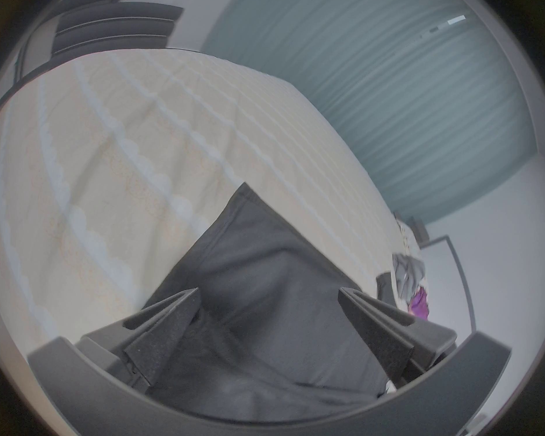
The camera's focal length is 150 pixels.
camera to the point at column 187, row 133 distance pls
Round it. Say it as you would aloud.

Six inches.

By how much does the camera's distance to the point at column 279, row 178 exceed its distance to the point at column 148, row 159? Round it. Say it as you would aloud.

Five inches.

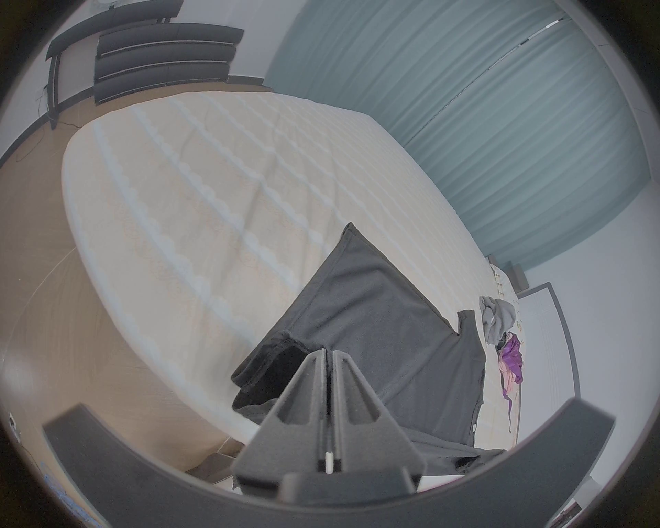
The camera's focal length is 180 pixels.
camera to the point at column 168, row 228 distance pls
Round it. Say it as you would aloud.

Six inches.

By how much does the camera's distance to the point at column 330, row 152 exceed its distance to the point at column 431, row 336? Round it. Say it as you would aloud.

Four inches.

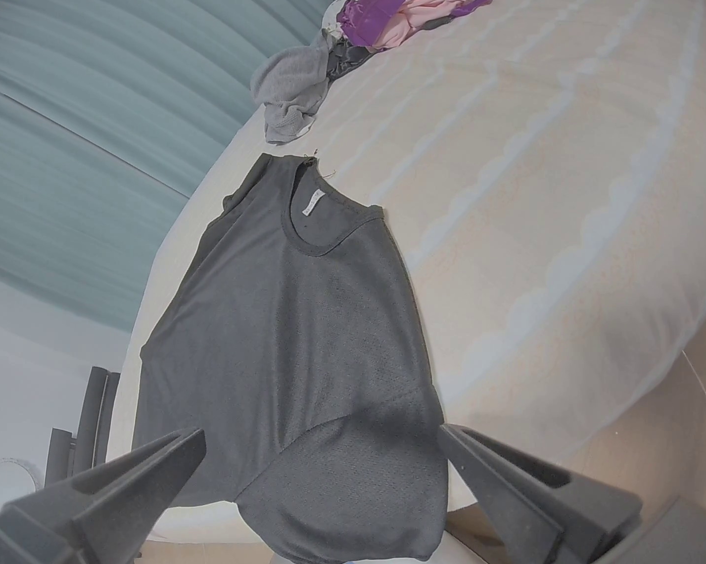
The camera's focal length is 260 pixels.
camera to the point at column 325, row 108 distance pls
Round it. Say it as you would aloud.

Sixteen inches.

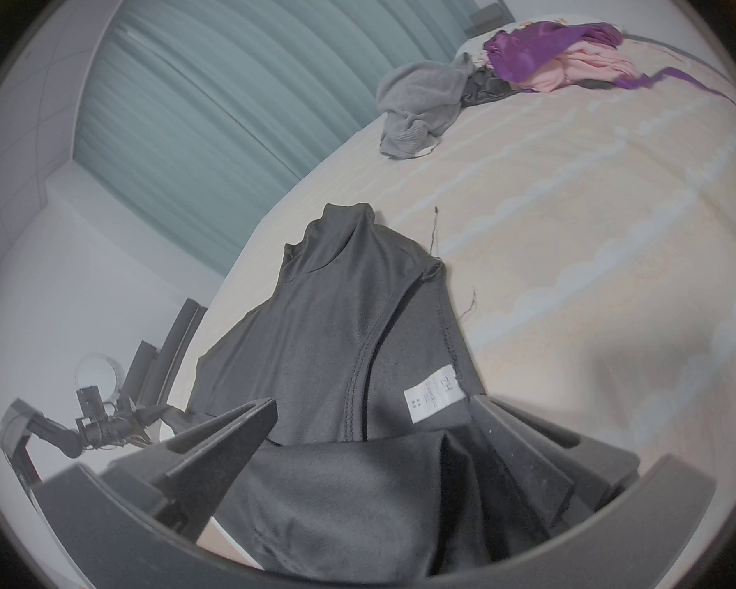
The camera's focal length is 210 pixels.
camera to the point at column 283, row 366 distance pls
Round it. Say it as you would aloud.

Eight inches.

